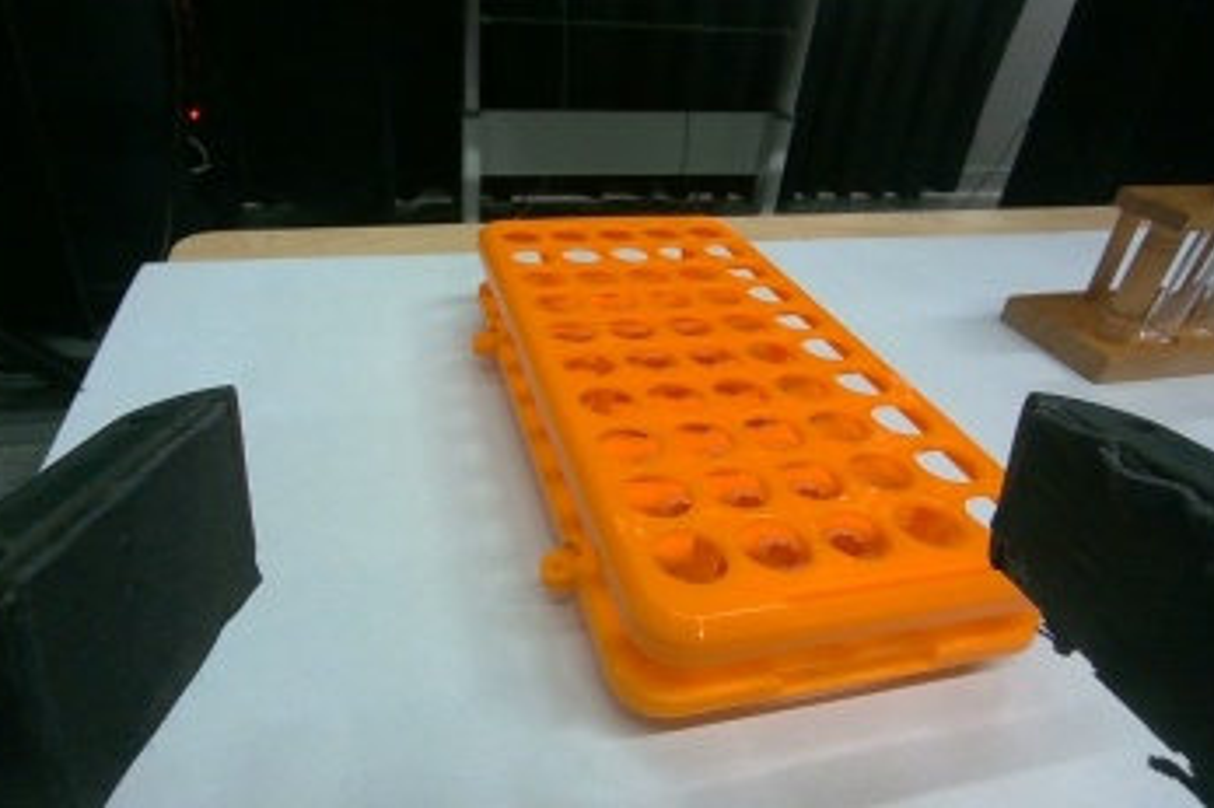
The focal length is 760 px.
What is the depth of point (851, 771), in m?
0.190
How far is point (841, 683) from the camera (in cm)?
19.4
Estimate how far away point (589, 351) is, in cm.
26.3
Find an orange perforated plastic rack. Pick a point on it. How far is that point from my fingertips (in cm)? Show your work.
Where the fingertips would meet: pixel (614, 439), depth ≈ 11.4 cm
Orange perforated plastic rack: pixel (774, 491), depth ≈ 20.5 cm
Forward = object depth - fingertip depth = 20.5 - 11.4 = 9.1 cm
Right of the fingertips ≈ 5.1 cm
Down from the fingertips ≈ 2.0 cm
Total distance = √(forward² + right² + down²) = √(9.1² + 5.1² + 2.0²) = 10.6 cm
